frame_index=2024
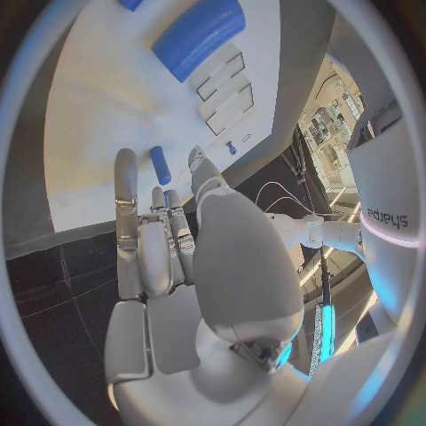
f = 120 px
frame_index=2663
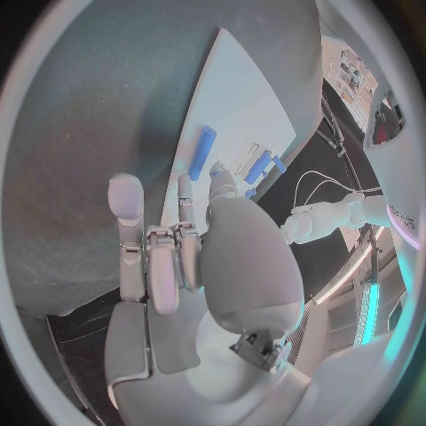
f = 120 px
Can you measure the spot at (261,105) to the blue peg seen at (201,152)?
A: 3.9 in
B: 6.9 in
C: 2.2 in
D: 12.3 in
A: 3.9 in
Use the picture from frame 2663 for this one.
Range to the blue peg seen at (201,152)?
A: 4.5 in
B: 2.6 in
A: 4.5 in
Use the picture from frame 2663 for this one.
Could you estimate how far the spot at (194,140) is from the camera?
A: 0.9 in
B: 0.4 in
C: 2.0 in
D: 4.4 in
D: 4.4 in
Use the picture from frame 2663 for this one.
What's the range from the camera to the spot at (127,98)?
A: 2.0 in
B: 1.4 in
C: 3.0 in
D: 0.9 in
A: 2.0 in
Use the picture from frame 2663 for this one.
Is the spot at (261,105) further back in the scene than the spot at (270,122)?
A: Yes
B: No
B: No
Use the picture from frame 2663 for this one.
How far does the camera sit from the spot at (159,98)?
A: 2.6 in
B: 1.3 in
A: 2.6 in
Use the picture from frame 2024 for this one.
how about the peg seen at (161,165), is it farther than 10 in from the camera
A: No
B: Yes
A: No
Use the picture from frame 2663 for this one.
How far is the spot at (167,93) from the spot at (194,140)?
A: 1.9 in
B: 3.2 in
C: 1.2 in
A: 1.9 in
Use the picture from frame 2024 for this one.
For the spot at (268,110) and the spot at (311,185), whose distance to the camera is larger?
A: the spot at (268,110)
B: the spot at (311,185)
B: the spot at (311,185)
